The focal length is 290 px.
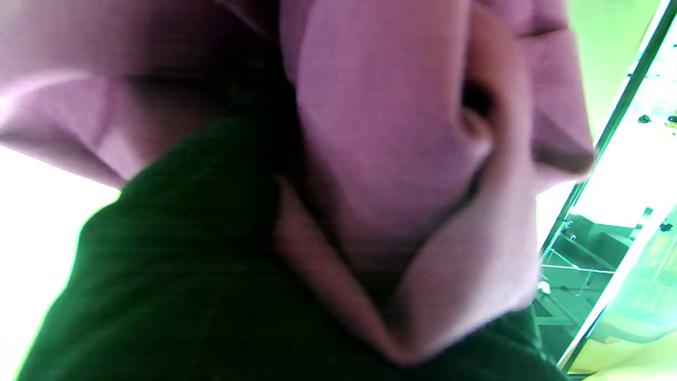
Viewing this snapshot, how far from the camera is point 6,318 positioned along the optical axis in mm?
468

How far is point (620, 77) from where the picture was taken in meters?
0.498

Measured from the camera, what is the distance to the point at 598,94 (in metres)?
0.514
